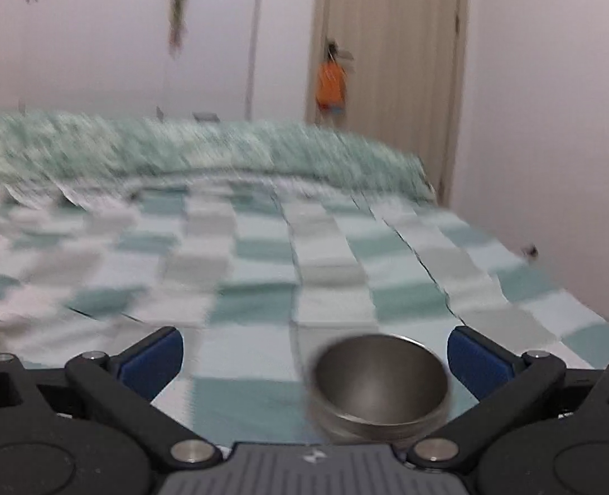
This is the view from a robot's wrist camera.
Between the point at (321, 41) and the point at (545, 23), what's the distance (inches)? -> ~45 in.
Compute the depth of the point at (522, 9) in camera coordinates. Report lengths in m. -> ~1.65 m.
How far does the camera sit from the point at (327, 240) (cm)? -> ~74 cm.
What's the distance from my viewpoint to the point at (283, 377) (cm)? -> ~37 cm.
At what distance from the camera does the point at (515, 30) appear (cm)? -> ~173 cm.
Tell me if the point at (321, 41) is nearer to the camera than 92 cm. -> No.
